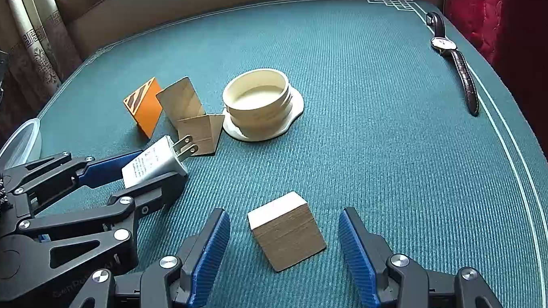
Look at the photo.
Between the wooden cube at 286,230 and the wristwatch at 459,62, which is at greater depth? the wristwatch
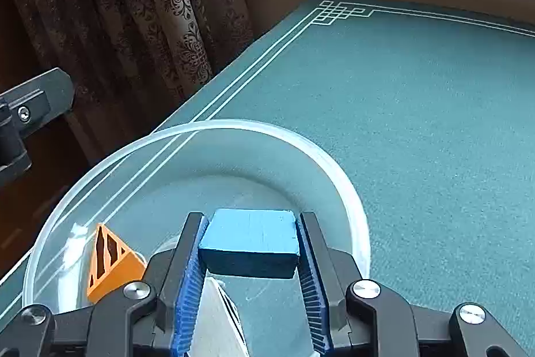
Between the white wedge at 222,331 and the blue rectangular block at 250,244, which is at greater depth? the white wedge
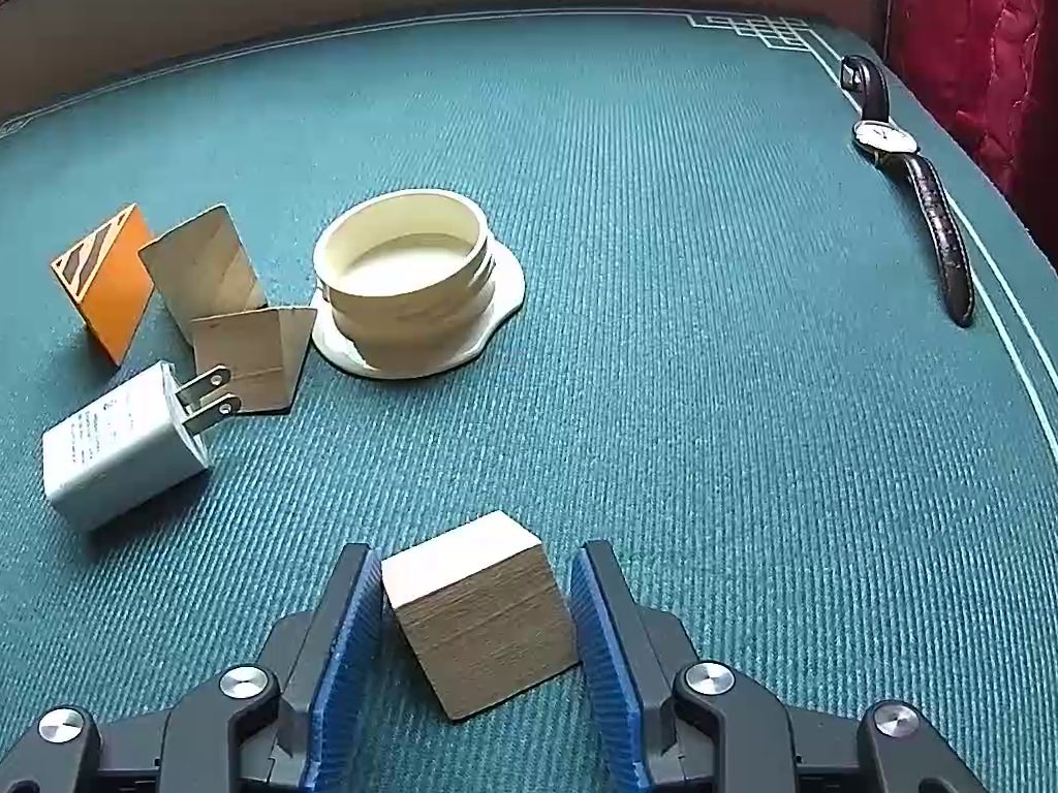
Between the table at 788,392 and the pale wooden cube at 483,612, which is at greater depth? the table
